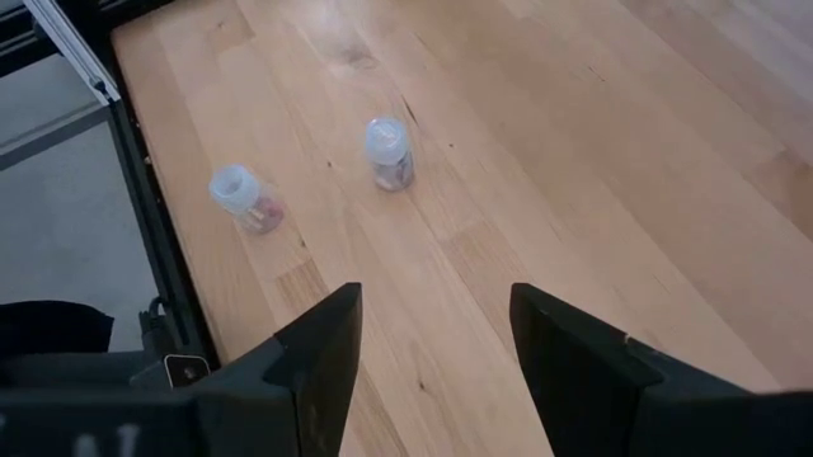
The white cap @ x=233, y=184, left or right of the fingertips, and how much in centimeters?
Answer: 13.8 to the left
How much further along its pointing direction must the tool tip go to reach the level of the white cap @ x=233, y=184 in centimeters?
Answer: 19.6
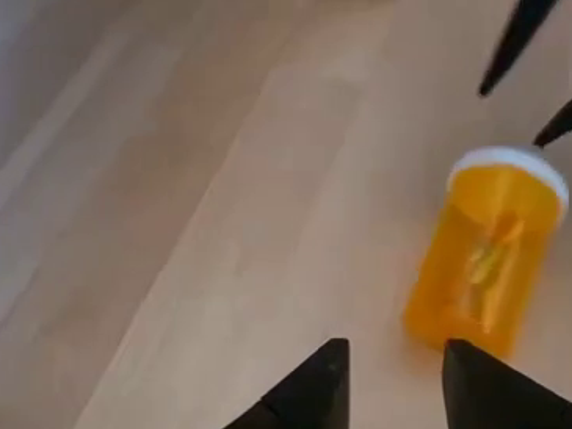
The white cap @ x=522, y=158, left or right of the fingertips, and how much in centimeters?
Answer: 5.4 to the right
How much further along its pointing direction must the tool tip go to reach the level of the orange bottle @ x=508, y=193 in centimeters?
Answer: 9.0
